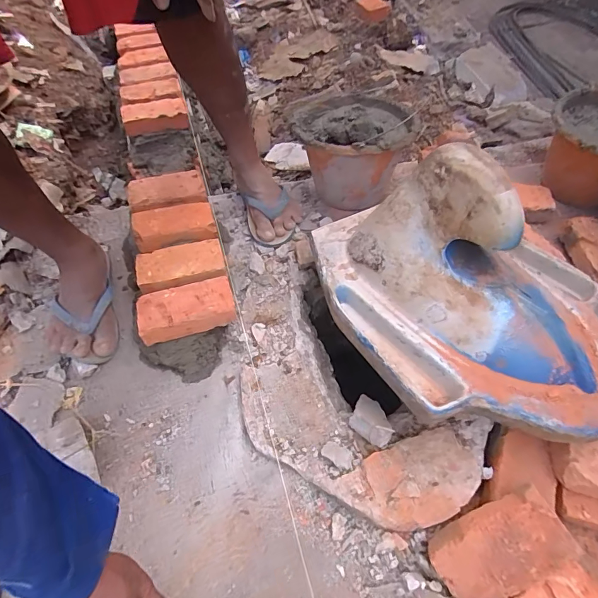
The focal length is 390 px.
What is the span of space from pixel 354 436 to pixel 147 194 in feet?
2.051

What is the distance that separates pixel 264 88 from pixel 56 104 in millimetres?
672

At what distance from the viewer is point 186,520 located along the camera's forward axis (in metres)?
0.551

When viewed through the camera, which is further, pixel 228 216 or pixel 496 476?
pixel 228 216

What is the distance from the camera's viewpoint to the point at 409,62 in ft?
4.559

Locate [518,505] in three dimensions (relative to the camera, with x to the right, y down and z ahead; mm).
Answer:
(259, 244, 463)

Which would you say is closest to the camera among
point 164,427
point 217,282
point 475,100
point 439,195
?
point 439,195

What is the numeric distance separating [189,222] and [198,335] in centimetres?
24.5

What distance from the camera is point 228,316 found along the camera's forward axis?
66.2 centimetres

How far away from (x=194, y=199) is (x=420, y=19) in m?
1.507

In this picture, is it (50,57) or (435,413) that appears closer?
(435,413)

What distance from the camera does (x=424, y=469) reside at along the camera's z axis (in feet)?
1.778

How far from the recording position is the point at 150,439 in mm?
614

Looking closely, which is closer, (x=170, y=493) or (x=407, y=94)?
(x=170, y=493)

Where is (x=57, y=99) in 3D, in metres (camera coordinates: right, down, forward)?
(-0.747, -0.615, 1.213)

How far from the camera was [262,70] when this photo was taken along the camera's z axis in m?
1.457

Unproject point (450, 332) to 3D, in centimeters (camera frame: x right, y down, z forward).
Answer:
(21.1, 4.6, 54.6)

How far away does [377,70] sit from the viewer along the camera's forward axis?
1354 mm

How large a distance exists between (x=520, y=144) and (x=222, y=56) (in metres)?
0.867

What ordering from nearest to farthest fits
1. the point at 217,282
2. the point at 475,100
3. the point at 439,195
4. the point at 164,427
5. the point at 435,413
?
the point at 435,413
the point at 439,195
the point at 164,427
the point at 217,282
the point at 475,100

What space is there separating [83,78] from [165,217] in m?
0.913

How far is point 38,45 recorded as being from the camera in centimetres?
131.2

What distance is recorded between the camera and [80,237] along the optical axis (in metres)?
0.713
